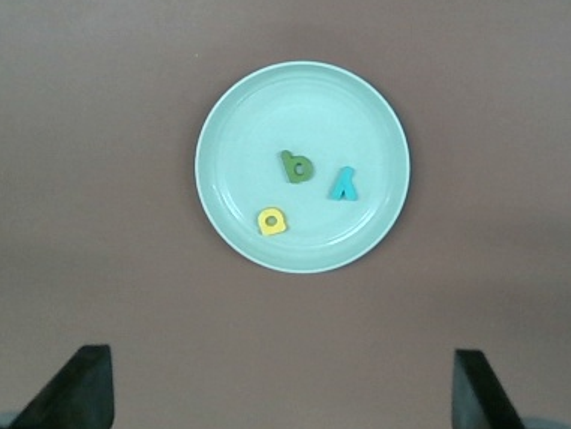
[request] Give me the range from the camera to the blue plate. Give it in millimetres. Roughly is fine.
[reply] 550
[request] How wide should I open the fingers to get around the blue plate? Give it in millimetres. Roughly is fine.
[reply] 198
